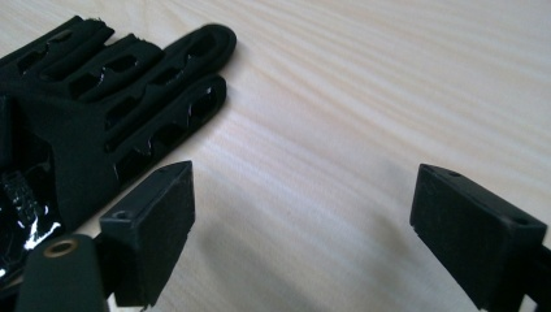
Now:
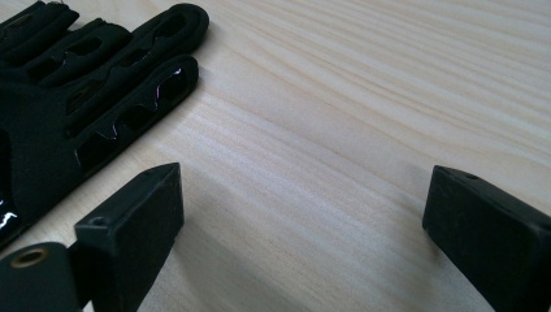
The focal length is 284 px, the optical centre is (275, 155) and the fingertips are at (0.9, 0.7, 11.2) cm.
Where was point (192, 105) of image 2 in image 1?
[220, 123]
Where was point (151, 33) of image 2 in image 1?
[183, 52]
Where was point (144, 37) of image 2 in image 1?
[177, 55]
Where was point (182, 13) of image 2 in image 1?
[212, 33]
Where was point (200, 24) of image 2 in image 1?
[229, 44]
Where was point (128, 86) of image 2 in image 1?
[161, 103]
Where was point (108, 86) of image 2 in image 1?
[144, 103]
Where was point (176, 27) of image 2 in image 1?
[206, 48]
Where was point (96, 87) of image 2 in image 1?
[133, 104]
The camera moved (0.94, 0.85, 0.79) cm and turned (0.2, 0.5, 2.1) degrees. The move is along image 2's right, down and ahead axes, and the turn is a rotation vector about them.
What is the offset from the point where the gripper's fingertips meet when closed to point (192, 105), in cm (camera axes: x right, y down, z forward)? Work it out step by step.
Match in image 1: (220, 123)
Lens distortion: small
Corrected for the turn = (220, 123) rotated by (-0.2, -0.5, -2.1) degrees = (216, 126)
Parallax in x = 216 - 192 = 24 px
Pixels from centre = 216 - 275 = -59 px
Depth = (focal length * move right - pixels from centre * move ahead) / parallax = (284 * 0.94 - (-59) * 0.79) / 24 = (266.96 - (-46.61)) / 24 = 313.57 / 24 = 13.1 cm
Right of the camera = (x - centre x) * depth / focal length = (192 - 275) * 13.1 / 284 = -3.8 cm
Down from the camera = (y - centre y) * depth / focal length = (105 - 155) * 13.1 / 284 = -2.3 cm
From the fingertips = (right, down, depth) - fingertips = (-3.8, -2.3, 13.1) - (0.9, 0.7, 11.2) = (-4.7, -3.0, 1.9) cm
Between the fingers? no
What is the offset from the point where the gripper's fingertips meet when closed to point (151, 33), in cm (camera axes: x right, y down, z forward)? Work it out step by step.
Match in image 1: (183, 52)
Lens distortion: small
Corrected for the turn = (183, 52) rotated by (-0.2, -0.5, -2.1) degrees = (177, 56)
Parallax in x = 177 - 151 = 26 px
Pixels from centre = 177 - 275 = -98 px
Depth = (focal length * move right - pixels from centre * move ahead) / parallax = (284 * 0.94 - (-98) * 0.79) / 26 = (266.96 - (-77.42)) / 26 = 344.38 / 26 = 13.2 cm
Right of the camera = (x - centre x) * depth / focal length = (151 - 275) * 13.2 / 284 = -5.8 cm
Down from the camera = (y - centre y) * depth / focal length = (33 - 155) * 13.2 / 284 = -5.7 cm
From the fingertips = (right, down, depth) - fingertips = (-5.8, -5.7, 13.2) - (0.9, 0.7, 11.2) = (-6.7, -6.4, 2.0) cm
Between the fingers? no
